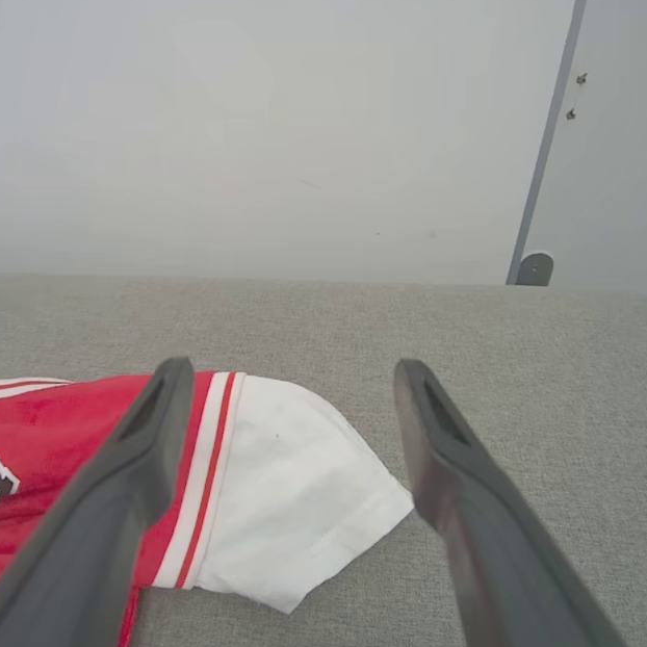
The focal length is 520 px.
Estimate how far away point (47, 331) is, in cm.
40.9
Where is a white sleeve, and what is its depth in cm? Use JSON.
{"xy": [313, 500], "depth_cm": 24.5}
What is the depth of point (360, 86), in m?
0.530
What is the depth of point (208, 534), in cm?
24.0
